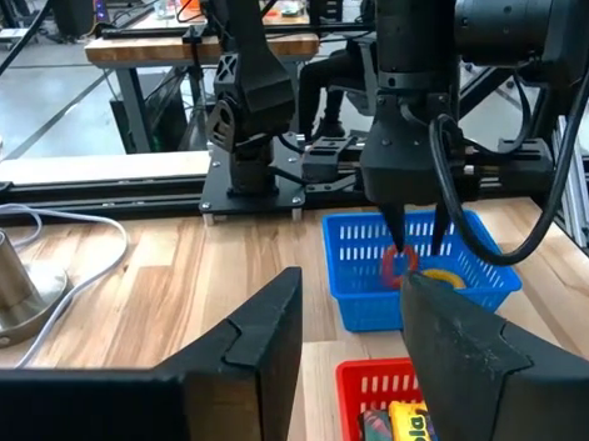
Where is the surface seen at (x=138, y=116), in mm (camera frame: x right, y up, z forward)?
(-595, 398, 1581)

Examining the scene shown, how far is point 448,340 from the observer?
0.07 m

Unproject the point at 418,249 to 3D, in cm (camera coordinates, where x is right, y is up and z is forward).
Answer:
(13.0, -3.0, 41.8)

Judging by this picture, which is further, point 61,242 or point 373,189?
point 61,242

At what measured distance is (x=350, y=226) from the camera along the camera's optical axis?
408 mm

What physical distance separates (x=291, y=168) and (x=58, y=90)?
4.01 meters

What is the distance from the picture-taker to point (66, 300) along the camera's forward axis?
1.255ft

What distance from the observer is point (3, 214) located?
50.5cm

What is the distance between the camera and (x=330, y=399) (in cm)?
30.6

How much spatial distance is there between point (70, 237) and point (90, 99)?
11.683 ft

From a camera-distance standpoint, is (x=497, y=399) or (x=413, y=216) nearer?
(x=497, y=399)

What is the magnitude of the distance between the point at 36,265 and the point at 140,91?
127.2cm

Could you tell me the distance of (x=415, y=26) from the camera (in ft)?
0.81

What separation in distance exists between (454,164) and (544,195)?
12.42 inches

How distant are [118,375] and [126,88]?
5.361ft

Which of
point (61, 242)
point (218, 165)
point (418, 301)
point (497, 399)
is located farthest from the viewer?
point (218, 165)

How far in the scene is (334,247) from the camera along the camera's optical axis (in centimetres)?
41.1

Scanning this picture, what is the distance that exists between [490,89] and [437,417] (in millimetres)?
443

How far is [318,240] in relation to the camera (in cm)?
46.6

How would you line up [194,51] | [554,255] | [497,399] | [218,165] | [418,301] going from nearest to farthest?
1. [497,399]
2. [418,301]
3. [554,255]
4. [218,165]
5. [194,51]

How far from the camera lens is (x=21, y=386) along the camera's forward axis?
3.6 centimetres

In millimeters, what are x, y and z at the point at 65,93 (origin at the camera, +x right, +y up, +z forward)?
(-2050, 1148, 3729)
